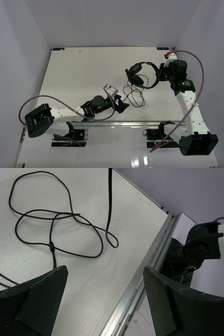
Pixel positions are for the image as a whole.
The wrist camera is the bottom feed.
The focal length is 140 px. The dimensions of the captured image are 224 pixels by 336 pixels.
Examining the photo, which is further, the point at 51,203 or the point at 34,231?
the point at 51,203

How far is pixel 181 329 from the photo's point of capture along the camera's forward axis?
2.88 inches

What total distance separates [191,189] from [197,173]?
0.054 metres

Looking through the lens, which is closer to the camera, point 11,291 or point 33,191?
point 11,291

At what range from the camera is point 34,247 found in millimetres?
283

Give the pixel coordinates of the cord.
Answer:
(52, 246)

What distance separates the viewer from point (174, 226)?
53.9 cm

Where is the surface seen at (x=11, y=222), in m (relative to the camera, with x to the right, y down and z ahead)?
(-0.211, -0.061, 0.286)

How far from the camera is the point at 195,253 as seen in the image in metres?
0.315

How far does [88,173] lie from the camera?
18.58 inches

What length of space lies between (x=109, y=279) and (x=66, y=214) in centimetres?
19.7

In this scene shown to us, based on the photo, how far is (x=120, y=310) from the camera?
0.294 metres

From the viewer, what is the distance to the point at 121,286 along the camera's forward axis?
322 mm

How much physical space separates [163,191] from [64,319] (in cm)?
58.4

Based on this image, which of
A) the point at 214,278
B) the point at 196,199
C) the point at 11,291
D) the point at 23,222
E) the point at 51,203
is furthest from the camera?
the point at 196,199

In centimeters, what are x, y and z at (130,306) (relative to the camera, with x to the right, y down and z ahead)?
(4.1, 12.0, 31.0)

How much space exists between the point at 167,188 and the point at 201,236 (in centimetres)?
35.6

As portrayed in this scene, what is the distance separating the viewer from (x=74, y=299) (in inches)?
10.51
